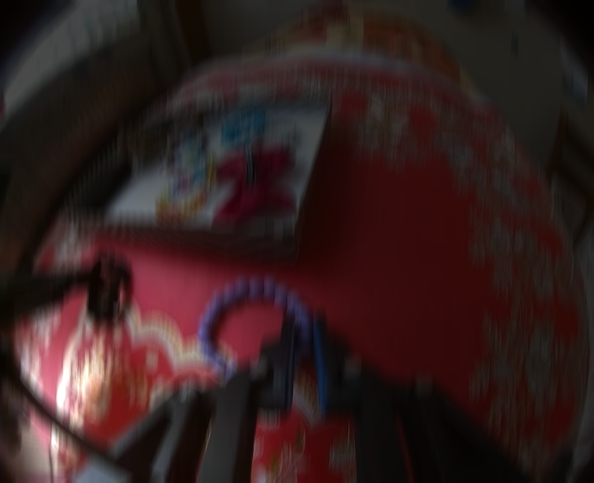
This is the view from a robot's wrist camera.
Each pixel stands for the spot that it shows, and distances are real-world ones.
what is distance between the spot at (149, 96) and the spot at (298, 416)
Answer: The distance is about 842 mm.
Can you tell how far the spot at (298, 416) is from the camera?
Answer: The spot at (298, 416) sits about 107 mm away.
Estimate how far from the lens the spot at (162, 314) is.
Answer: 143 mm or so.
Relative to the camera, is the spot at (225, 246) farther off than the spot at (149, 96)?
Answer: No.
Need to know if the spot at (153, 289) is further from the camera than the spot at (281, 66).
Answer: No.
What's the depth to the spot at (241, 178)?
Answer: It's roughly 187 mm from the lens.
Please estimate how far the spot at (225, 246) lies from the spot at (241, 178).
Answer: Around 73 mm, point to point.
